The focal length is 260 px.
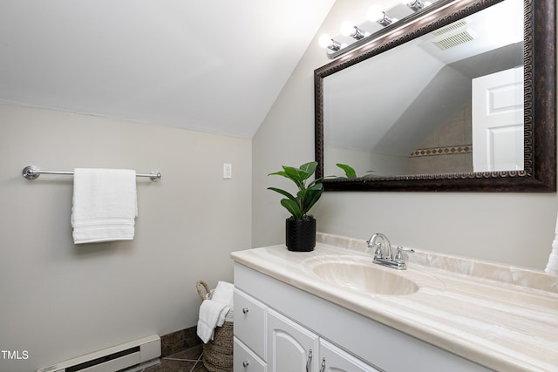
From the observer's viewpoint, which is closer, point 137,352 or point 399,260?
point 399,260

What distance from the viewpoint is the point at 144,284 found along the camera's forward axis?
5.48ft

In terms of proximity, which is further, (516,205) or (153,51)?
(153,51)

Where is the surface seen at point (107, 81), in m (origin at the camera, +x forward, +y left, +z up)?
(1.43, 0.93, 0.57)

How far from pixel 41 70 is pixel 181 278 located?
1.40 metres

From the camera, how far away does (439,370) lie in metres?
0.59

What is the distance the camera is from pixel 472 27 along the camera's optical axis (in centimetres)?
97

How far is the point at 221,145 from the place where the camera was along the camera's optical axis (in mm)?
2004

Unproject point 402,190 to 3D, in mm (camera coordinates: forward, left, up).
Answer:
(1171, -549, -19)

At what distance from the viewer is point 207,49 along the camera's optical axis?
150cm

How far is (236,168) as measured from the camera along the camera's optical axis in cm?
209

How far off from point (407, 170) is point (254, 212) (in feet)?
4.16

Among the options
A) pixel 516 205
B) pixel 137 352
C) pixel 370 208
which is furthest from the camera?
pixel 137 352

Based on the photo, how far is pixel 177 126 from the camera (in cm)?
180

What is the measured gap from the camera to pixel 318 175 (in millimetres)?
1566

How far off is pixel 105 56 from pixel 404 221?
166 cm

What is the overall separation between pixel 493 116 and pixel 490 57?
0.68ft

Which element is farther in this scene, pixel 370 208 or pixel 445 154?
pixel 370 208

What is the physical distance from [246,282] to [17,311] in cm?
117

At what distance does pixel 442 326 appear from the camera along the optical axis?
603mm

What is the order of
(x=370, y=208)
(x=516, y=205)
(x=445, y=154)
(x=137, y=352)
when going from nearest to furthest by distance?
(x=516, y=205)
(x=445, y=154)
(x=370, y=208)
(x=137, y=352)

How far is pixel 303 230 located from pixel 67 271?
1298mm

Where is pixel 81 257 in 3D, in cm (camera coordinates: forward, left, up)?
(147, 110, -40)
